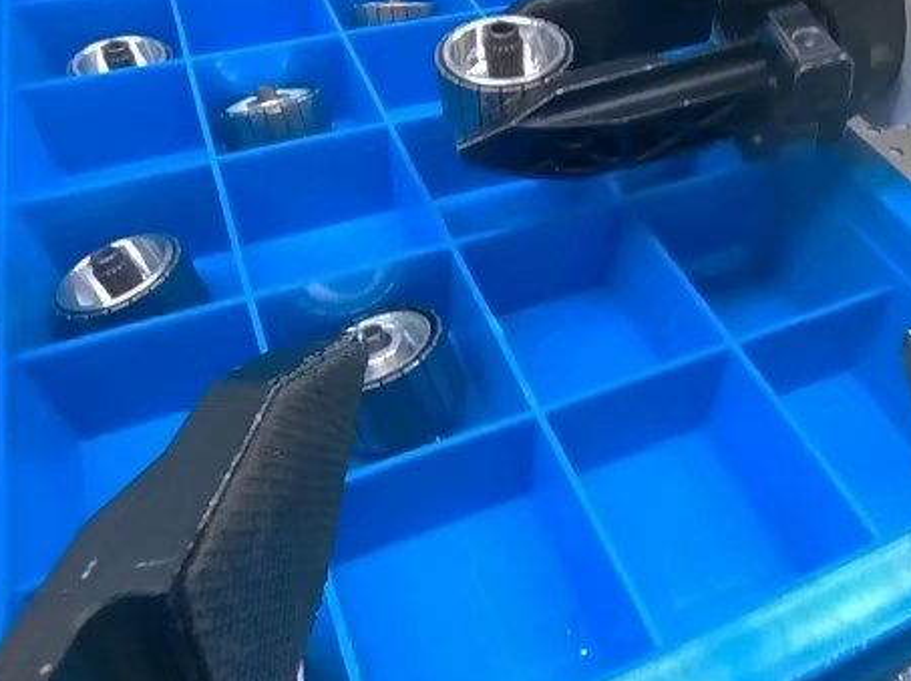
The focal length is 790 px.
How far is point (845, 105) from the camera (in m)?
0.193
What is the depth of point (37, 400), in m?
0.184
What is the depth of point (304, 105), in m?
0.268
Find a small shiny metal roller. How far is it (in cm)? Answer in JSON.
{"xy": [113, 53], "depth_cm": 28.0}
